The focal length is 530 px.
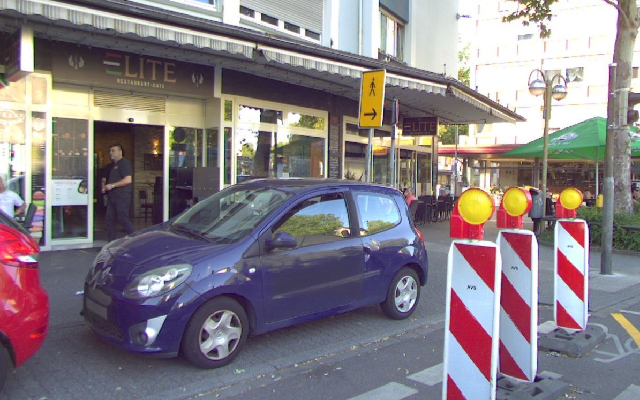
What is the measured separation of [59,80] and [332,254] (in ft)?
22.9

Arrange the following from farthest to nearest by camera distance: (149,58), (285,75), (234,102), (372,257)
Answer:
(285,75), (234,102), (149,58), (372,257)

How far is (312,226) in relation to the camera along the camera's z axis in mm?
6655

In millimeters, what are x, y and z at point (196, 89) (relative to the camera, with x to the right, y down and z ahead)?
(-2421, -2102, 10443)

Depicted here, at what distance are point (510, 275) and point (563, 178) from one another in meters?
36.4

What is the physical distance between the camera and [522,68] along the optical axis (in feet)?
108

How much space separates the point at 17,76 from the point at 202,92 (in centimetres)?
324

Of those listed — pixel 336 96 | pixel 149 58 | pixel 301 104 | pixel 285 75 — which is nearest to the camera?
pixel 149 58

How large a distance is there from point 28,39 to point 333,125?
25.7ft

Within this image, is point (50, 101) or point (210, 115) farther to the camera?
point (210, 115)

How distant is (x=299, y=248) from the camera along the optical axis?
190 inches

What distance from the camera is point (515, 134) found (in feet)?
109

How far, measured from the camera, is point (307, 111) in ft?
42.2

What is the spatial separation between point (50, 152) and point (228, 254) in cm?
663

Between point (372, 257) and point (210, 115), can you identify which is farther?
point (210, 115)

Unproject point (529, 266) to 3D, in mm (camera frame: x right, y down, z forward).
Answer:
(3634, 1105, 9184)

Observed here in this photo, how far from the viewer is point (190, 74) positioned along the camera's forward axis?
1032 centimetres

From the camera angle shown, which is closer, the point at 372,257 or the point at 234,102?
the point at 372,257

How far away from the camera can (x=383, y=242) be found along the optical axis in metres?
5.53

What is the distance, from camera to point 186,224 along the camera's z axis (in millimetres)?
4969

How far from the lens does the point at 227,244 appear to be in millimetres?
4377

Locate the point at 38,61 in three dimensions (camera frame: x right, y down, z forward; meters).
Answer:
(-4.54, -2.15, 8.62)

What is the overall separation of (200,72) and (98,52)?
1.93m
